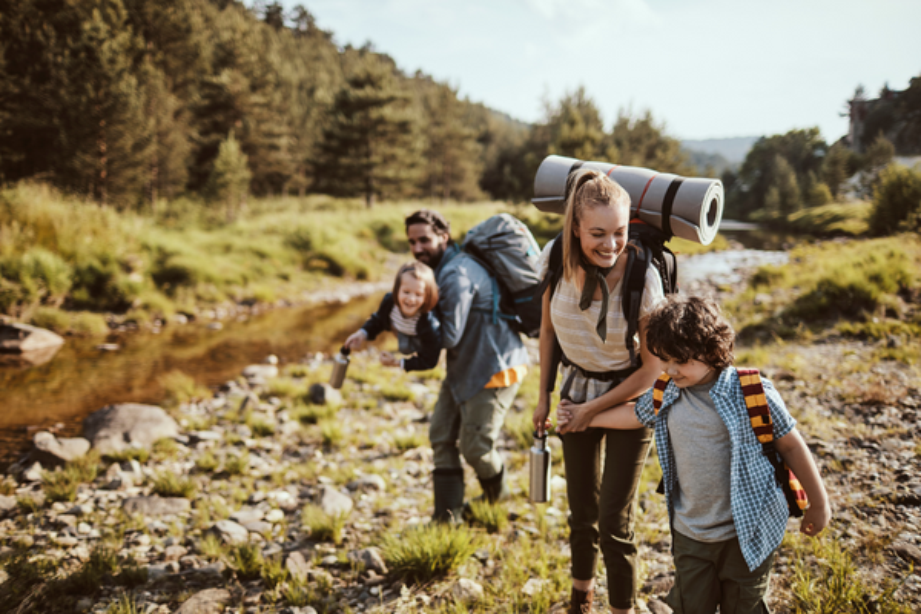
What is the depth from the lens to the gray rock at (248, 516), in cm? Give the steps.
Opposite edges: (231, 519), (262, 510)
Actual size across the view ≈ 28.5 cm
Apparent size = √((262 - 231)² + (519 - 510)²) = 32 px
Focal length ≈ 490 px
Depth = focal length · actual size / apparent size = 490 · 28.5 / 32 = 436.4 cm
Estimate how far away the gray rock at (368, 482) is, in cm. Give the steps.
Opposite edges: (347, 484), (385, 484)
Actual size across the view ≈ 38.5 cm
Apparent size = 385 - 347 = 38 px
Depth = focal length · actual size / apparent size = 490 · 38.5 / 38 = 496.4 cm
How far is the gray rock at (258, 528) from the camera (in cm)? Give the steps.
Opposite edges: (241, 523), (271, 531)
Actual size across the view ≈ 26.1 cm
Apparent size = √((271 - 241)² + (531 - 523)²) = 31 px
Depth = focal length · actual size / apparent size = 490 · 26.1 / 31 = 412.5 cm
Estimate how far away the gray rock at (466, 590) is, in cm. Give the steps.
Opposite edges: (452, 590), (483, 590)
Actual size across the view ≈ 20.0 cm
Apparent size = 483 - 452 = 31 px
Depth = focal length · actual size / apparent size = 490 · 20.0 / 31 = 316.1 cm
